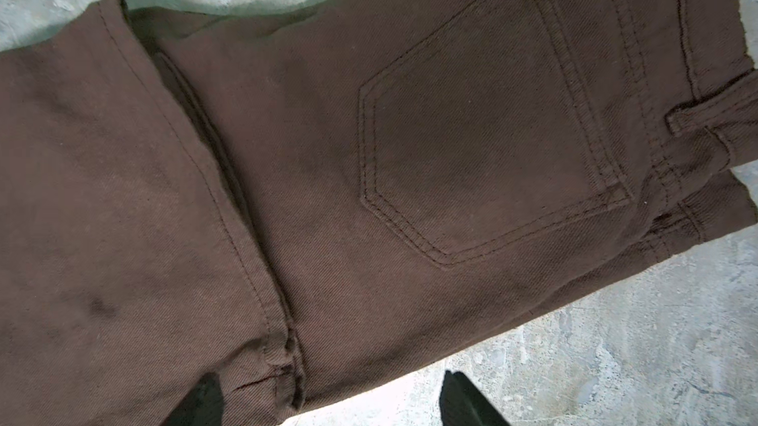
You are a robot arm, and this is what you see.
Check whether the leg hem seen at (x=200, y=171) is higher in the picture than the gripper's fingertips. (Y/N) Y
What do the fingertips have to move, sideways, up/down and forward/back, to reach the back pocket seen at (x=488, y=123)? 0.085 m right, 0.039 m up, 0.114 m forward
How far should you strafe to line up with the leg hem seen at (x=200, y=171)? 0.073 m left
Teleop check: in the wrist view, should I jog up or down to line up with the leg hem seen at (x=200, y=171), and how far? 0.012 m up
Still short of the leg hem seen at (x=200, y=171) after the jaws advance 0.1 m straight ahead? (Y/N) Y
